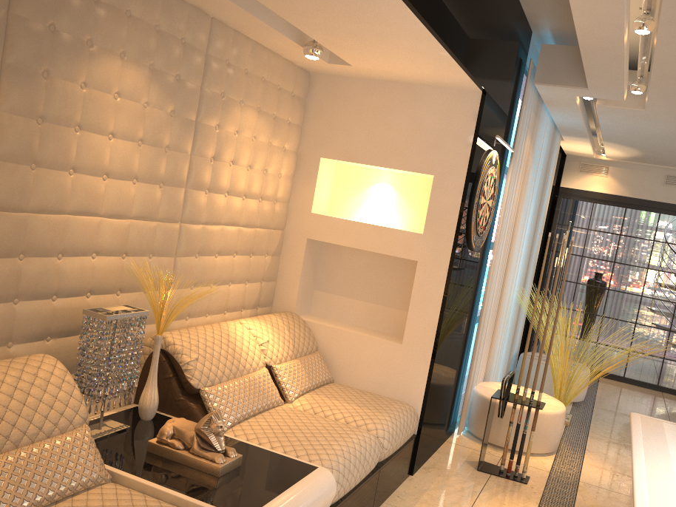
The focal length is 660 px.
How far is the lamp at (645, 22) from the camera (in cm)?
330.3
